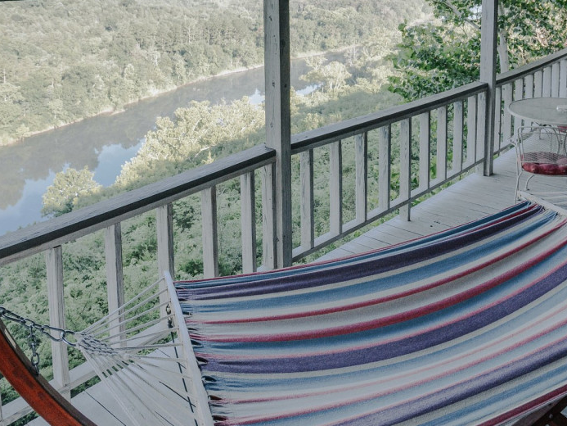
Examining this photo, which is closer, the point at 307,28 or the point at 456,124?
the point at 456,124

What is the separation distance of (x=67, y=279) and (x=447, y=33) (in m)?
6.85

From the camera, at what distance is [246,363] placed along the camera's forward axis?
6.08 feet

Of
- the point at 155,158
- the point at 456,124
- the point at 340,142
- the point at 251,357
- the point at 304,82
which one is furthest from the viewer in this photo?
the point at 304,82

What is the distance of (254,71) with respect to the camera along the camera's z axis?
7.15m

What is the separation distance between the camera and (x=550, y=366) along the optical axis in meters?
1.75

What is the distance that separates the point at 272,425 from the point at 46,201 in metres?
4.97

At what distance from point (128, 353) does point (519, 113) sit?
12.1 ft

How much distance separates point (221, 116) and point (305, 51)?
10.8 feet

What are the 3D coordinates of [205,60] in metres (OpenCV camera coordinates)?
(-0.81, -1.58, 6.27)

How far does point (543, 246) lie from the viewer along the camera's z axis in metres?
2.44

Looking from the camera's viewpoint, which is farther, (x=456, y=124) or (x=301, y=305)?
(x=456, y=124)

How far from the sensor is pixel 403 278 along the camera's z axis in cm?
230

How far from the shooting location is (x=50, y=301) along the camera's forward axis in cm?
231

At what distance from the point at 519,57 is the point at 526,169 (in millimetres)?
7487

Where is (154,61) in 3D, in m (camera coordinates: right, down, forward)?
(-1.35, -1.58, 6.30)

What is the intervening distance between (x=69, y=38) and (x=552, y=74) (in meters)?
4.85

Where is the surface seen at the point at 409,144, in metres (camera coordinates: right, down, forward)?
(0.87, -0.47, 4.16)

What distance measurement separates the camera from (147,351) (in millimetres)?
4307

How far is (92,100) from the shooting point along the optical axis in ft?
19.3

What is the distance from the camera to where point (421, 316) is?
83.8 inches

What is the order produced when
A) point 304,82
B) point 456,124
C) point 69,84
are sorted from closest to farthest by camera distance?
point 456,124
point 69,84
point 304,82

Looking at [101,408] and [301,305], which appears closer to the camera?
[301,305]
